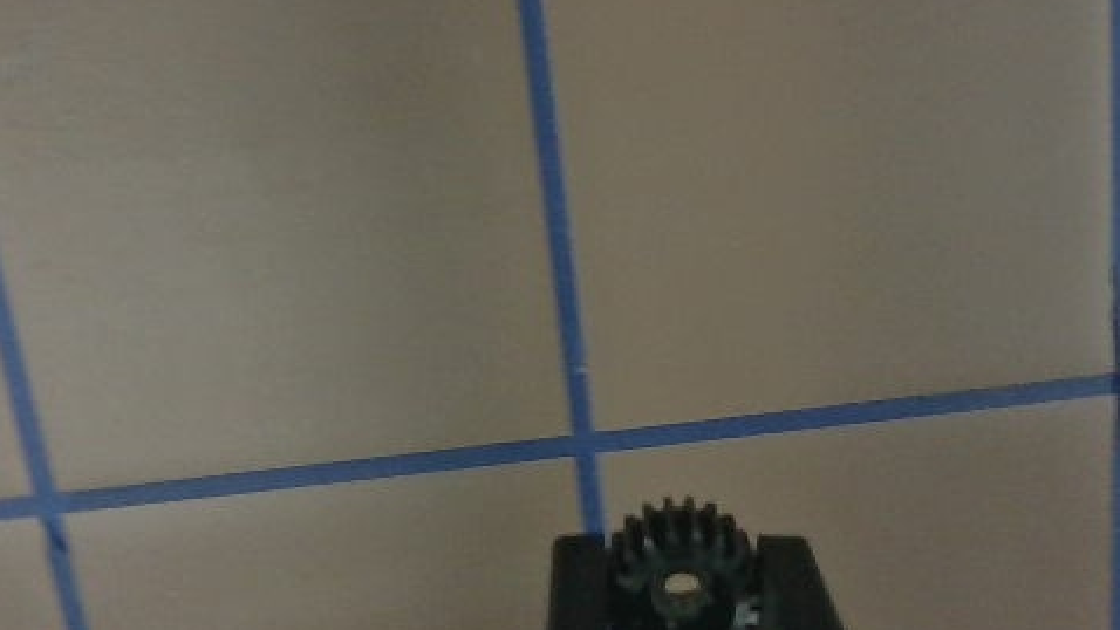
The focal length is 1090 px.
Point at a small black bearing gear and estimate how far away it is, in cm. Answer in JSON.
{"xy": [680, 558], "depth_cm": 14.7}
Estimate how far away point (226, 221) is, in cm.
45.4
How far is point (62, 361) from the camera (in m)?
0.47
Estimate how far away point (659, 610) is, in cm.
13.9
